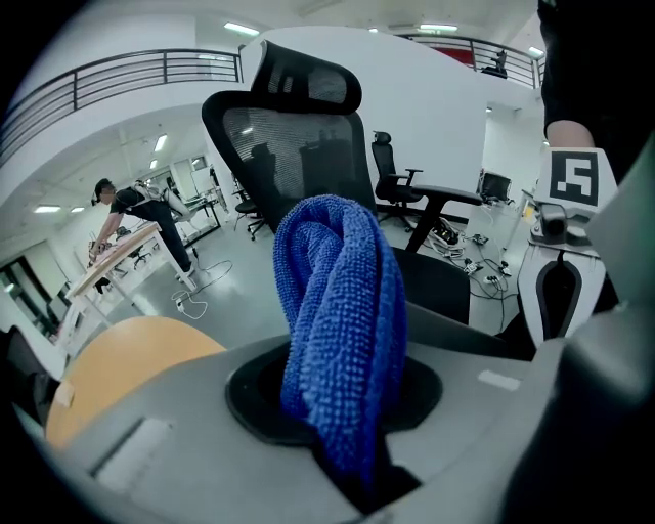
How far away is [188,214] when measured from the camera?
6.780ft

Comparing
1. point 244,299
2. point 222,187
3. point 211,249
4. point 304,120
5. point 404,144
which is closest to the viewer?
point 304,120

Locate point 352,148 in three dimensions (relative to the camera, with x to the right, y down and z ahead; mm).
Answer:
(78, -357, 444)

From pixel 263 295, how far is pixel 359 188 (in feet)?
3.78

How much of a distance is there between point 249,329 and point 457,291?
49.25 inches

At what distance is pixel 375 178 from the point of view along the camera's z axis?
2.05 m

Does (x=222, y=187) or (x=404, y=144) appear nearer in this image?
(x=404, y=144)

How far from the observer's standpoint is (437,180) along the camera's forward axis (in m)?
1.70

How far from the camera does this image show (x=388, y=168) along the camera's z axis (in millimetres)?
1705

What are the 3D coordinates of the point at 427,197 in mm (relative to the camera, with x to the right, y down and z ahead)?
(335, -205, 454)

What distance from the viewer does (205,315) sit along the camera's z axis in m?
1.09

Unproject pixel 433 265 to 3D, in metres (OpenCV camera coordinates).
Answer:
(0.397, 0.032, 0.520)

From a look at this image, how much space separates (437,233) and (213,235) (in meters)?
3.33

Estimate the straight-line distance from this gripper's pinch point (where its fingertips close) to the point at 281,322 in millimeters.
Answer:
1077

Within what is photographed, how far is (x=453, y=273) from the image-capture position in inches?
18.81

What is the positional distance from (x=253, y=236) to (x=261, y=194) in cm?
189.0

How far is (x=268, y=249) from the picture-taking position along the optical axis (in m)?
1.76

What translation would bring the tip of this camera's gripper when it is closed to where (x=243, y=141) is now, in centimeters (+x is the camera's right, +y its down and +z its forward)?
(-17.2, -27.4, 12.1)

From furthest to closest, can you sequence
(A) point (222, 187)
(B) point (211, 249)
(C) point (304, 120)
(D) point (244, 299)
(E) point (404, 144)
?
(A) point (222, 187)
(B) point (211, 249)
(E) point (404, 144)
(D) point (244, 299)
(C) point (304, 120)

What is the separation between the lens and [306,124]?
12.56 inches

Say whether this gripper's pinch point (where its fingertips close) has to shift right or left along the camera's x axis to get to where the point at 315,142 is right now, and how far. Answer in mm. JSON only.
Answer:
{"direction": "left", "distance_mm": 43}

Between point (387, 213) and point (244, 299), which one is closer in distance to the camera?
point (244, 299)

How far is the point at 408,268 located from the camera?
52.7 cm

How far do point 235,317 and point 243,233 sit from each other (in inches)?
58.89

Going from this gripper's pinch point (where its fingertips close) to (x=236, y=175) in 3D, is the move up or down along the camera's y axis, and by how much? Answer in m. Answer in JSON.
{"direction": "up", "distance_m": 0.204}

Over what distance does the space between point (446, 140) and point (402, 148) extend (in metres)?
0.58
